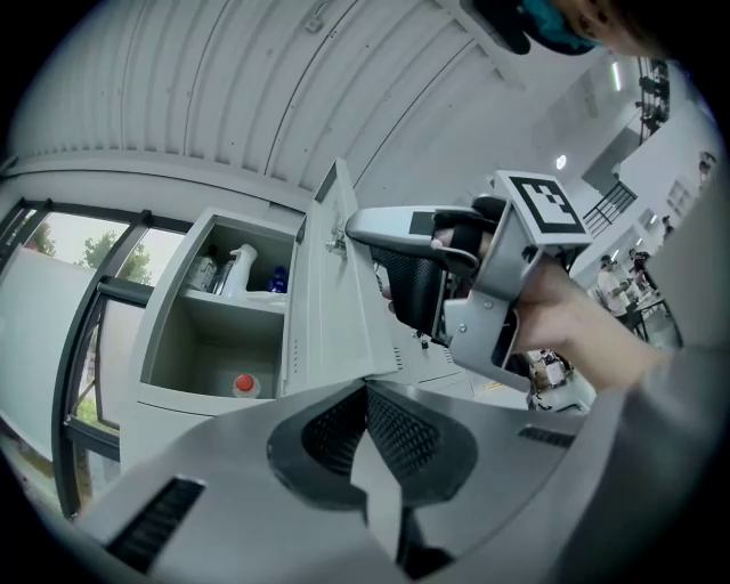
Say whether the red-capped bottle at (244, 386) is located less than 6 in from the camera that shot this. no
Estimate how far the surface at (407, 176) lies from the red-capped bottle at (244, 386) in the physical scene. Roughly is fine. Estimated: 69 in.
From this vantage point, how far off is the surface at (512, 256)? Roughly is fine. Depth: 3 in.
From this vantage point, how far off is the surface at (408, 264)? Roughly is fine. Estimated at 6 in.
What is the range offset of the surface at (242, 269) behind the surface at (505, 244)? Roughly is fine. By about 13 in.
dist the surface at (228, 365) to the surface at (505, 244)? Roughly is fine. Around 29 in, point to point.
